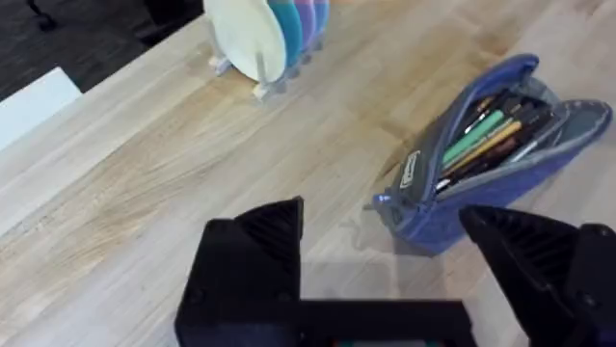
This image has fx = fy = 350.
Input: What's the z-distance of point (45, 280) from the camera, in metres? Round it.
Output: 0.33 metres
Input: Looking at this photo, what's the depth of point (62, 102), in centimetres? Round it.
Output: 60 centimetres
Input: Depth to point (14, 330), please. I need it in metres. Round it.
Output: 0.32 metres
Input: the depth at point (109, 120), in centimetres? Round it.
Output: 40 centimetres
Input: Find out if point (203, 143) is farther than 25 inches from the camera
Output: no
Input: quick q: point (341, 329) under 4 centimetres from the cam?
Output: no
